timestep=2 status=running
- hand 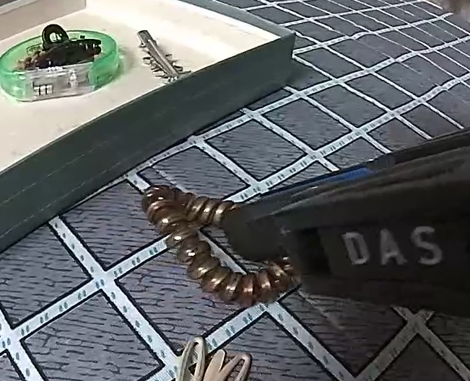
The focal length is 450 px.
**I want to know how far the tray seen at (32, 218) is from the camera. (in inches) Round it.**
roughly 6 inches

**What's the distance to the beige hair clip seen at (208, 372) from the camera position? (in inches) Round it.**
roughly 5 inches

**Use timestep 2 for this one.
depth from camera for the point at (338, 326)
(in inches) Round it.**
roughly 6 inches

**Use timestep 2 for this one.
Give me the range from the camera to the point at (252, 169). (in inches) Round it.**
roughly 8 inches

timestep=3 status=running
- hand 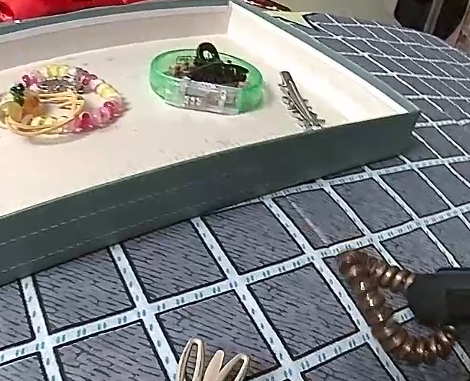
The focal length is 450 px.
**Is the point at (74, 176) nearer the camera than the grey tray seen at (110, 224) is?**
no

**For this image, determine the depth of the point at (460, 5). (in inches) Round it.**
roughly 69 inches

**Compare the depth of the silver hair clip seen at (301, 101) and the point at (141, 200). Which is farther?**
the silver hair clip seen at (301, 101)

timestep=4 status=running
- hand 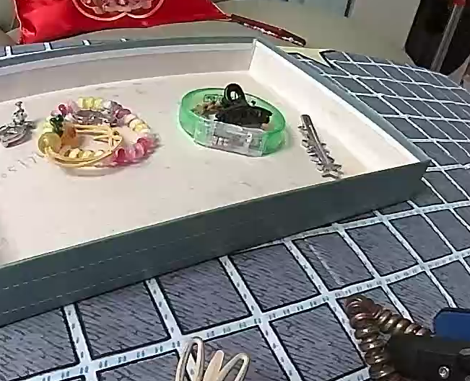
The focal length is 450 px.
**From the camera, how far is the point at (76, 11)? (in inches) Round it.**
roughly 29 inches

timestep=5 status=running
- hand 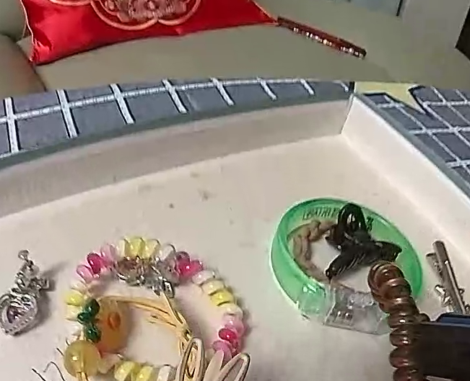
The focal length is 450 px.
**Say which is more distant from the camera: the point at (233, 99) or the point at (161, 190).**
the point at (233, 99)

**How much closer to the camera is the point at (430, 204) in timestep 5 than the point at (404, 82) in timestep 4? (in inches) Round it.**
11 inches

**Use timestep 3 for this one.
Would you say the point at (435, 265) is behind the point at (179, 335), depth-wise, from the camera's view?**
yes

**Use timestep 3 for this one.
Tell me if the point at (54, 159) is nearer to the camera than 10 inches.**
yes

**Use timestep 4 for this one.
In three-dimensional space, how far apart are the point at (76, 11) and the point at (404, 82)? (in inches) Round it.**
roughly 22 inches

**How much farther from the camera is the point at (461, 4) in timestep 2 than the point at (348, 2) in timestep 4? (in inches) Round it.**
28 inches

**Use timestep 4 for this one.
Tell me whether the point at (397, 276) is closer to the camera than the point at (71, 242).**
no

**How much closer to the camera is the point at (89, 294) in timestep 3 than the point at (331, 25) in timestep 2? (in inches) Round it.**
8 inches

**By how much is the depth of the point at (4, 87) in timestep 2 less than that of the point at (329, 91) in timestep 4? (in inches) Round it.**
5 inches

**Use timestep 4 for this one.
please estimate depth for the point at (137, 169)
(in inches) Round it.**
roughly 10 inches

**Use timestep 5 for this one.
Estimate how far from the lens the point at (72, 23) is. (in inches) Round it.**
roughly 24 inches

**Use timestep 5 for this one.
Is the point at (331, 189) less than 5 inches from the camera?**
no

